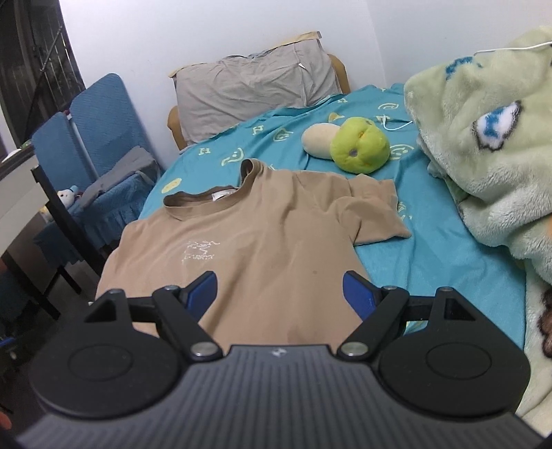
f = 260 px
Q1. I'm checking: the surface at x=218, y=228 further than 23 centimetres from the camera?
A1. yes

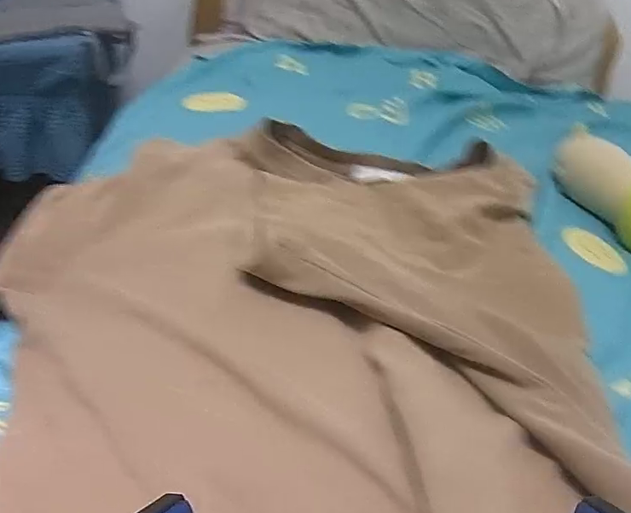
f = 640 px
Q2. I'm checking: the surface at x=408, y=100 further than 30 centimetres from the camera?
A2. yes

